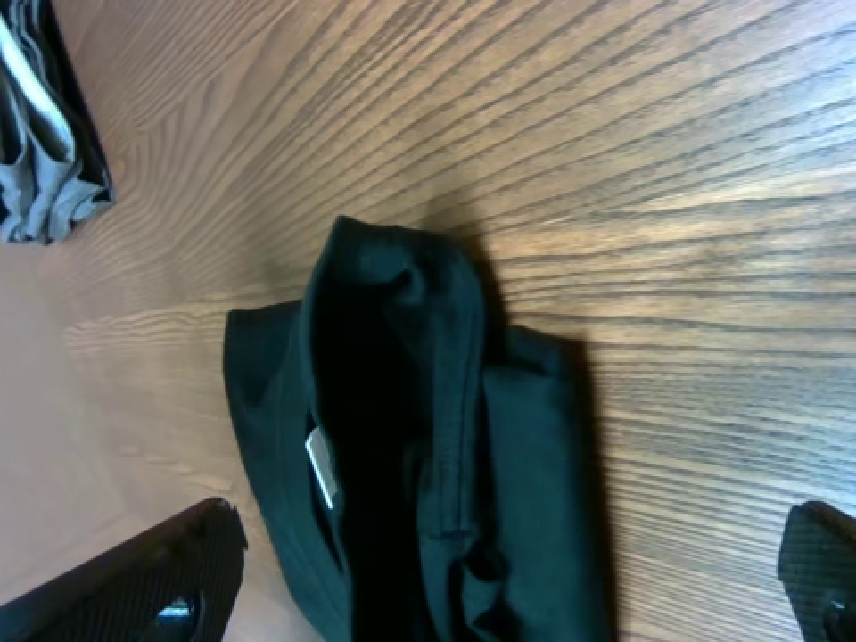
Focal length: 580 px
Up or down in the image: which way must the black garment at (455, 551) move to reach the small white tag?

up

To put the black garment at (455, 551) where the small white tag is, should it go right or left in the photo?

left

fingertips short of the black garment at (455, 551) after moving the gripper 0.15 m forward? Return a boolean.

False

